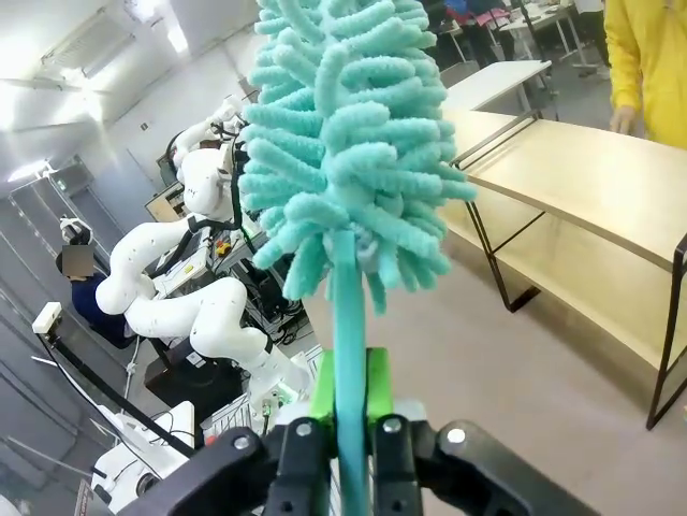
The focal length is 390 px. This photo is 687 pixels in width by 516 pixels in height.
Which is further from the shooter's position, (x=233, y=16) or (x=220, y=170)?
(x=233, y=16)

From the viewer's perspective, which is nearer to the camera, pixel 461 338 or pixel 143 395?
pixel 461 338

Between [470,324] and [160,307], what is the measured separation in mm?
808

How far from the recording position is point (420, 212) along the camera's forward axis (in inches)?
4.35

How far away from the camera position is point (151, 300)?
1056 millimetres

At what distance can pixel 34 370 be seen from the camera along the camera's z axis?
292.5cm

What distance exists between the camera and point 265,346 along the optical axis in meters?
1.05

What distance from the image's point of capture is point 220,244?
2.58m

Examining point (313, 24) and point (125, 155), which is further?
point (125, 155)

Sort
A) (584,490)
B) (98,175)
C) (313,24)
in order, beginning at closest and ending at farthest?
(313,24) → (584,490) → (98,175)

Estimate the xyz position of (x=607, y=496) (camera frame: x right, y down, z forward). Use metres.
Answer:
(0.376, 0.326, 0.393)

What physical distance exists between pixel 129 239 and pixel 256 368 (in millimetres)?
522

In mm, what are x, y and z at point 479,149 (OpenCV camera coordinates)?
(230, -199, 613)

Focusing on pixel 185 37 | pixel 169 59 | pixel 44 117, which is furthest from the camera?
pixel 169 59

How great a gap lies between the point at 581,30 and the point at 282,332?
3955 mm

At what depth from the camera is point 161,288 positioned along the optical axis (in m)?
2.51

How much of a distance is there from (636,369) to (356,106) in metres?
0.67

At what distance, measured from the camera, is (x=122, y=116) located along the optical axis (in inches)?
217.50

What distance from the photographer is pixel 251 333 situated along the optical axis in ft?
3.36

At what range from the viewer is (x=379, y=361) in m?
0.12

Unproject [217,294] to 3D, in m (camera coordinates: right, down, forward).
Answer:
(-0.337, 0.071, 0.999)

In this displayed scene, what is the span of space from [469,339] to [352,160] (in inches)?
29.39

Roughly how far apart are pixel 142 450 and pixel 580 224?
118.4 centimetres
